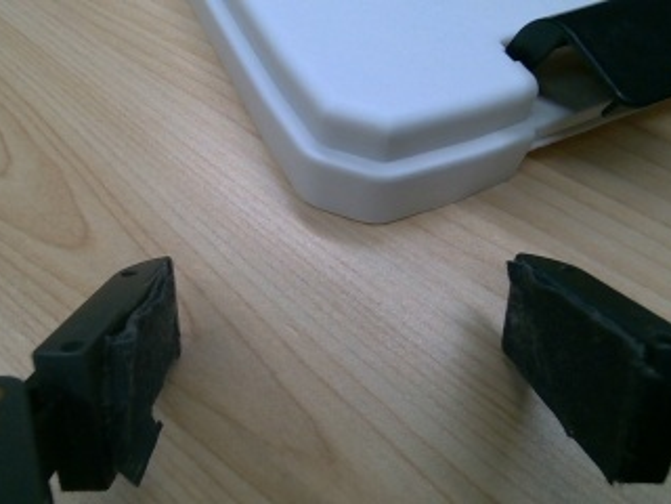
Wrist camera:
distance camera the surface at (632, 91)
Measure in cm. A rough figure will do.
10

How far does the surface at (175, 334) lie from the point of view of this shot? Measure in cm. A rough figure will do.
10

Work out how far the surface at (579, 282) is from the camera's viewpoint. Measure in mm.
80

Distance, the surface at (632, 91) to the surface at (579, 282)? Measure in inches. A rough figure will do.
2

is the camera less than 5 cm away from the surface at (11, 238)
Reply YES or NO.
NO

